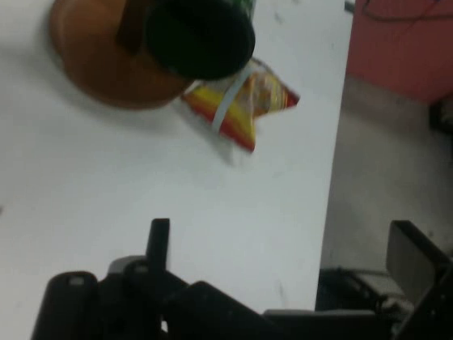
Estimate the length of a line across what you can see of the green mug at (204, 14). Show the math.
Real size ≈ 8.1 cm
Opposite edges: (148, 13), (252, 16)
Size in pixels = √((252 − 148)² + (16 − 13)²) = 104 px
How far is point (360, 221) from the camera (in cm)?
119.0
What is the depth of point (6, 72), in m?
0.438
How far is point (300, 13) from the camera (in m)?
0.585
